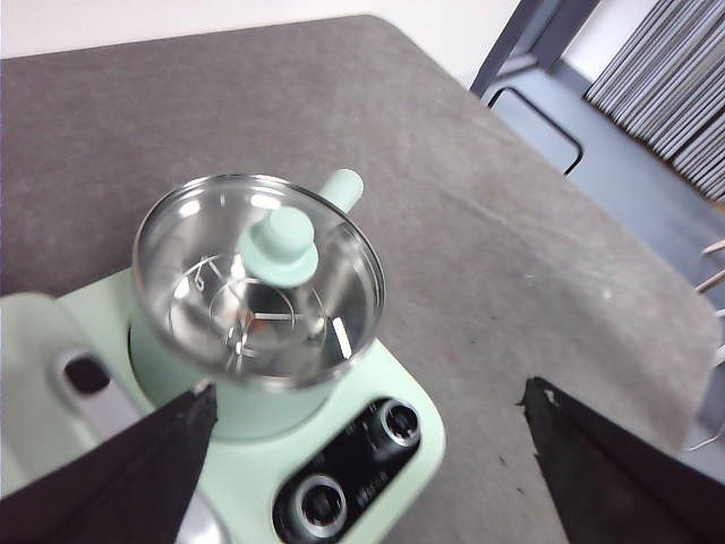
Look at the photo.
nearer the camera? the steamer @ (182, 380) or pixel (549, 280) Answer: The steamer @ (182, 380), I think.
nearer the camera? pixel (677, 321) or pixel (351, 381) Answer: Pixel (351, 381), I think.
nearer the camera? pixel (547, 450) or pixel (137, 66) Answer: Pixel (547, 450), I think.
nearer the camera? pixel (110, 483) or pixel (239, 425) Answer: Pixel (110, 483), I think.
